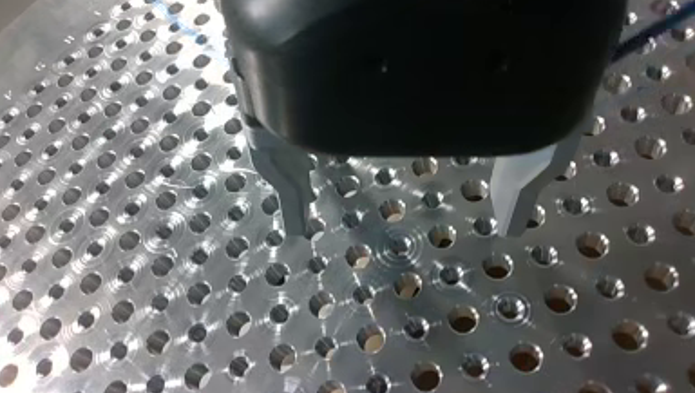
Out of the spot at 386,267 and the spot at 654,317, which is closer in?
Answer:
spot at 654,317
Is the spot at 151,361 further away from the camera than the spot at 49,218? (yes/no)
Answer:
No
In the actual world, the spot at 386,267 is how far from the spot at 189,223? I need it in inches.
Answer:
3
Where along the depth axis is the spot at 446,158, counting from the camera? I need it in inches.
Answer:
8
Estimate the distance from the camera to the spot at 111,276. I need it in inches.
Answer:
8
